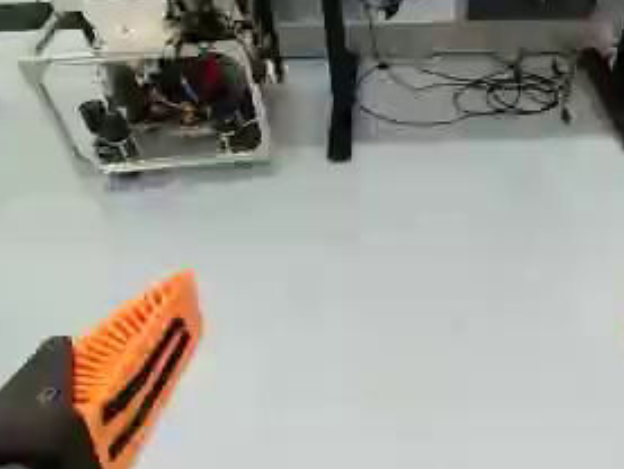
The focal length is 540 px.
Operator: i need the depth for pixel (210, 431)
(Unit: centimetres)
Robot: ~107.8 cm
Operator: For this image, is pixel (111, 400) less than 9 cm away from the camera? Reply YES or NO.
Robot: NO
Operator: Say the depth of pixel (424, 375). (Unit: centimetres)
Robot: ~108.2 cm
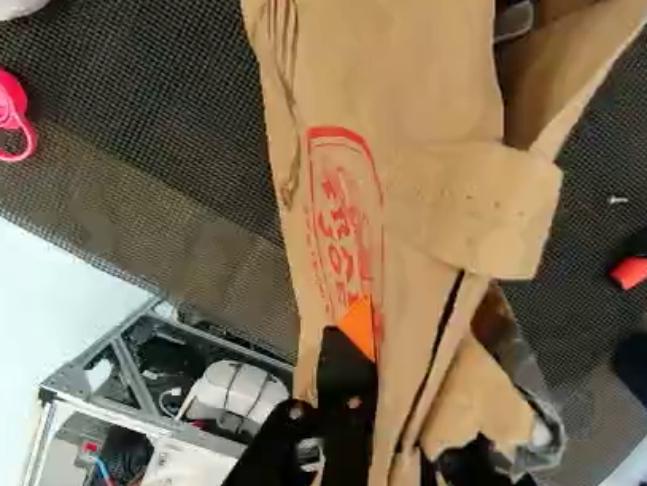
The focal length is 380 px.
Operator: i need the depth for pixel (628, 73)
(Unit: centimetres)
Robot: ~32.9 cm
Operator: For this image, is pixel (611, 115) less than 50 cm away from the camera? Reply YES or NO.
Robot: YES
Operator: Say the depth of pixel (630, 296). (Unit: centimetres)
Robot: ~38.9 cm
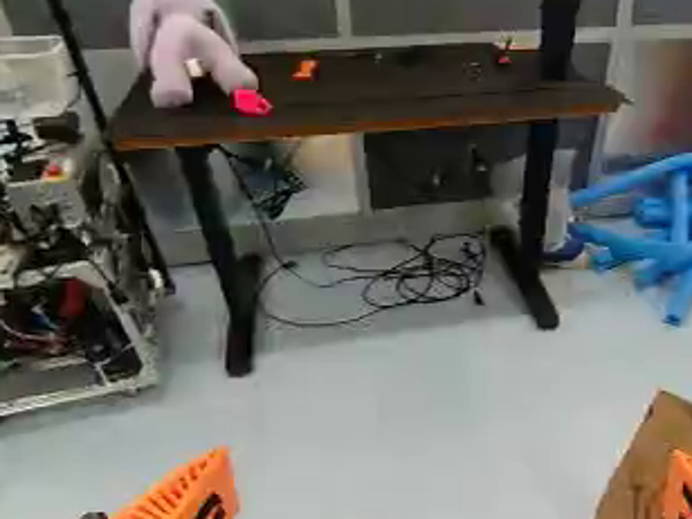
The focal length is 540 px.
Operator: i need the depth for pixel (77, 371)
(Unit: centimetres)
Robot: ~148.5 cm
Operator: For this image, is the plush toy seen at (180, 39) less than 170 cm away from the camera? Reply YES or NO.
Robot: YES
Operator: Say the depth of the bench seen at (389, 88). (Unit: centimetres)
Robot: ~133.6 cm
